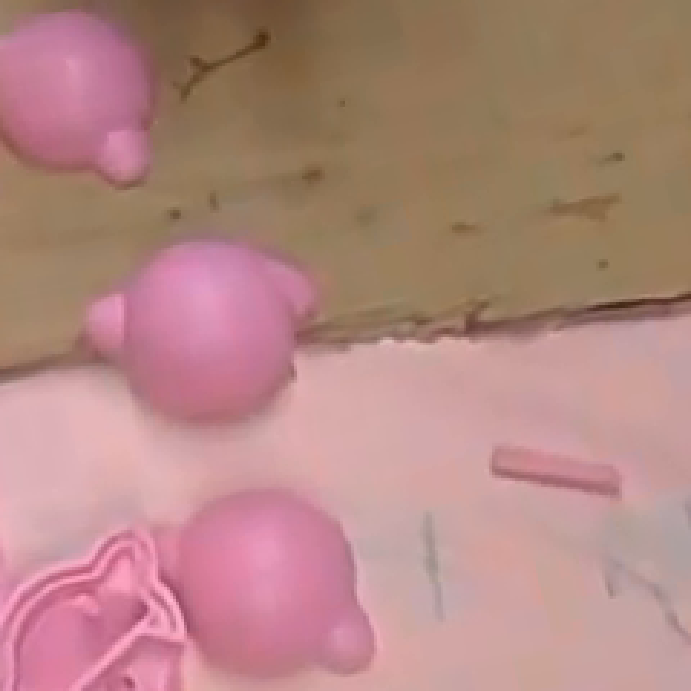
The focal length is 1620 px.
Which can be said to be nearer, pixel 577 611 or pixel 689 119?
pixel 577 611

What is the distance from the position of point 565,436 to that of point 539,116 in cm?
5.9

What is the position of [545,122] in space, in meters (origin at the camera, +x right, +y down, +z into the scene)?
(0.035, -0.040, 0.291)

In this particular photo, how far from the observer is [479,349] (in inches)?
10.82

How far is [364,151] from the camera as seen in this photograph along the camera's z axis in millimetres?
287

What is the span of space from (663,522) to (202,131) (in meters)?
0.103

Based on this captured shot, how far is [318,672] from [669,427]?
0.072m

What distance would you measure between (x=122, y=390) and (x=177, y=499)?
0.068ft

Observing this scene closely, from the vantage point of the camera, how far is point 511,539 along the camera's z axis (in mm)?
265

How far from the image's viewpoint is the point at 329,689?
0.254 meters

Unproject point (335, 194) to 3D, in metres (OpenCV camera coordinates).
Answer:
(-0.002, -0.026, 0.282)

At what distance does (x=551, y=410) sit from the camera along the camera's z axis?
0.895ft

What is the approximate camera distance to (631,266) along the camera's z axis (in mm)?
281

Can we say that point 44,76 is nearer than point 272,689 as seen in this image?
No

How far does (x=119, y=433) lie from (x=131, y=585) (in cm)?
3.1

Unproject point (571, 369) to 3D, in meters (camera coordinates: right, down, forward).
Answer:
(0.038, 0.004, 0.275)

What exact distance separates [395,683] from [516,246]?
7.8cm

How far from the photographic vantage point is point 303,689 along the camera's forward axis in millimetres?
253

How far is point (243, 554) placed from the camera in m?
0.251

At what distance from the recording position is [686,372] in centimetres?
27.6
